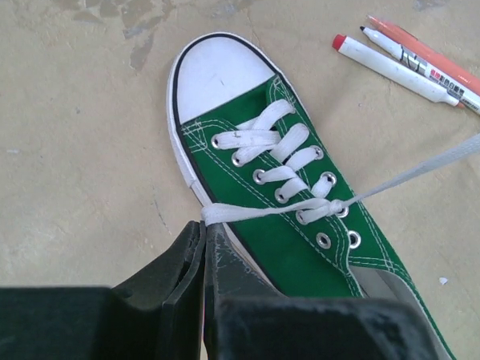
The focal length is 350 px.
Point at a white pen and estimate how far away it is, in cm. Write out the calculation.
Location: (348, 46)
Opposite edges: (334, 39), (457, 104)
Span in the image = √((457 - 334)² + (104 - 39)²) = 139 px
Actual span ≈ 10.6 cm
Depth = focal length × actual span / span in the image = 350 × 10.6 / 139 = 26.7 cm
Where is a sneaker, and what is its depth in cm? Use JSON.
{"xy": [258, 167], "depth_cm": 20.1}
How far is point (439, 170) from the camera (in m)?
0.255
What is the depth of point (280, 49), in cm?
27.0
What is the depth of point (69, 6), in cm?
27.0
